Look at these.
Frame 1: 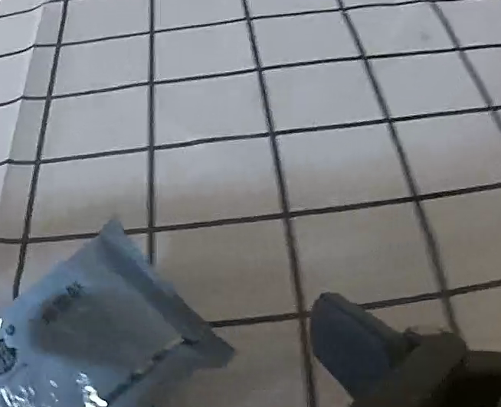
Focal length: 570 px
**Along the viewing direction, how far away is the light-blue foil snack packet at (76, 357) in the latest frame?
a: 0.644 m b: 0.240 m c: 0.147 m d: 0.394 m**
c

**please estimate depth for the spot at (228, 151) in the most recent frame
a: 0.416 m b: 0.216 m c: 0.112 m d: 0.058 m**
b

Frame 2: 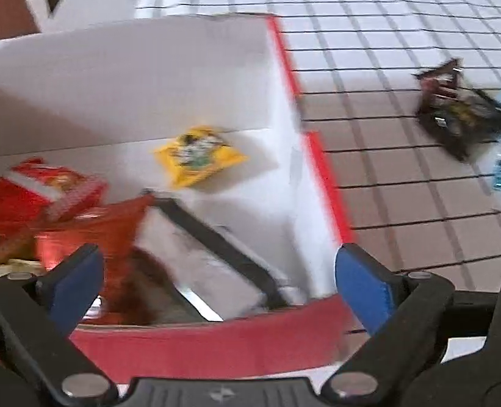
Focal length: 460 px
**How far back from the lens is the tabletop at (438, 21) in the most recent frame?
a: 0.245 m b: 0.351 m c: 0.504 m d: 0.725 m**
c

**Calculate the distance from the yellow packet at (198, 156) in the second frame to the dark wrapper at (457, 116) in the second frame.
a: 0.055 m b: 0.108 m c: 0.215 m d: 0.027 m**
c

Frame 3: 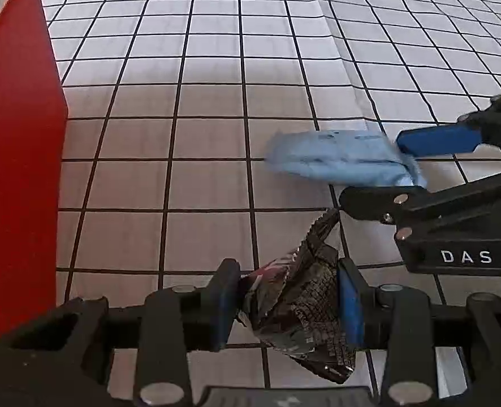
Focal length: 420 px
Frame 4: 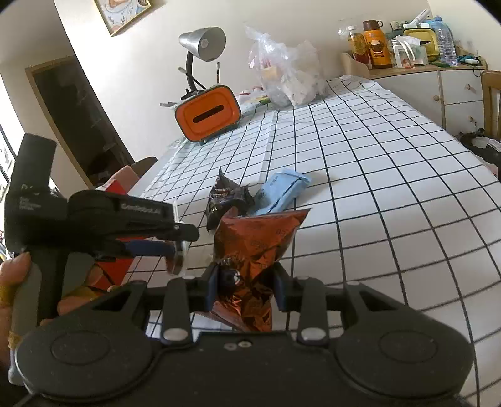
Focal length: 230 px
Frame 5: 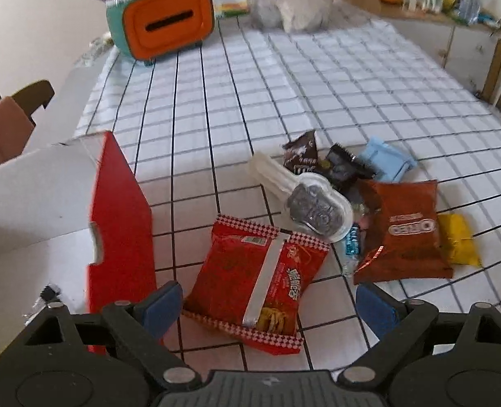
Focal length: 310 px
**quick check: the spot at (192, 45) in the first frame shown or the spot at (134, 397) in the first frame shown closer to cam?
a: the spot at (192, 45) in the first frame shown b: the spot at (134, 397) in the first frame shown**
b

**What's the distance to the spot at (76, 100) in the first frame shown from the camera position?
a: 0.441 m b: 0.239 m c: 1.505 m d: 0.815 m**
b

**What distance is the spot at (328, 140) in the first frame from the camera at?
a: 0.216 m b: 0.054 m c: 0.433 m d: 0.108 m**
a

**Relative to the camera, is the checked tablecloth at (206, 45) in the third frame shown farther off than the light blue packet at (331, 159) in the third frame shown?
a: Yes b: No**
a

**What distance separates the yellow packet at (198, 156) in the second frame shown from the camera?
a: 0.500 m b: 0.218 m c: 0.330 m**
c

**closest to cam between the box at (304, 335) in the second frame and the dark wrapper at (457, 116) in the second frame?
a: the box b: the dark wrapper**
a

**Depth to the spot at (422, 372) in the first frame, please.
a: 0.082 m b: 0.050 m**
a

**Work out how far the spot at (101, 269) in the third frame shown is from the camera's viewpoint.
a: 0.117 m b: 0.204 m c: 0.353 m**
b

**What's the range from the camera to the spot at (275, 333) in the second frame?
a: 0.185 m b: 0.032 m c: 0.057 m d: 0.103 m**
a

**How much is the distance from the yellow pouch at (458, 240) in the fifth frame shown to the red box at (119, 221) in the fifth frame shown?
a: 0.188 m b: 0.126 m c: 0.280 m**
c

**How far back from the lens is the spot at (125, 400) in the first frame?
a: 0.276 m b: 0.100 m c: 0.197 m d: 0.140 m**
d

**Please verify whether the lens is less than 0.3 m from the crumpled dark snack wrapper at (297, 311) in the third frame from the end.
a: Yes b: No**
a

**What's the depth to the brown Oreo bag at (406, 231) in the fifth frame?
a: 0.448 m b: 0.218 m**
b

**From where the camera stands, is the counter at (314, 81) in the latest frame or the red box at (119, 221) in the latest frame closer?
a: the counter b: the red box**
b

